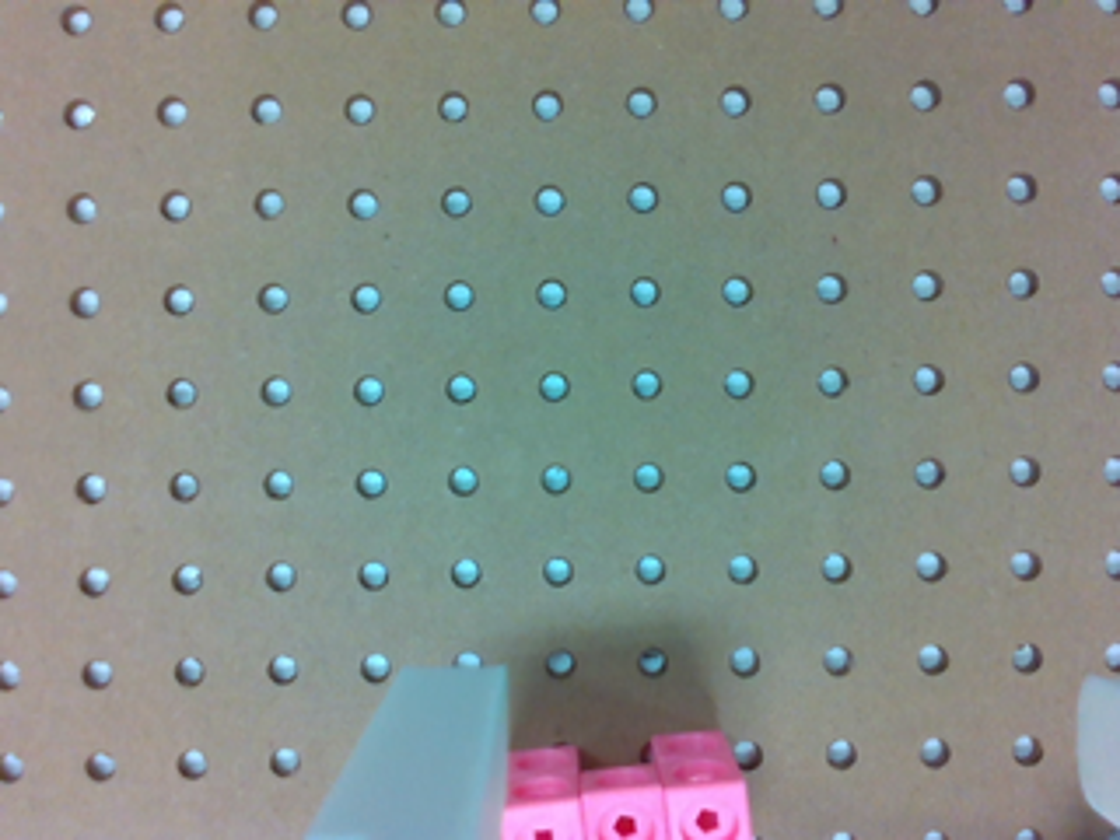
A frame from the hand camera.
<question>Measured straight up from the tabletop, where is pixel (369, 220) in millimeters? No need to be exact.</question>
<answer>about 0 millimetres</answer>
